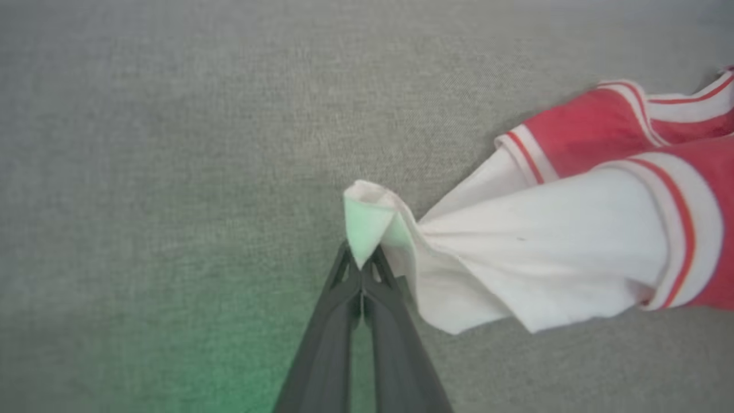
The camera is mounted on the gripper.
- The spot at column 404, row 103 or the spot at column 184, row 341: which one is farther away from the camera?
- the spot at column 404, row 103
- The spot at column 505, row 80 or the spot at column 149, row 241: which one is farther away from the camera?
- the spot at column 505, row 80
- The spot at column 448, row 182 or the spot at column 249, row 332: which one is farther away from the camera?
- the spot at column 448, row 182
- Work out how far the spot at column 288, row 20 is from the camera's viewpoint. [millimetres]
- 163 millimetres
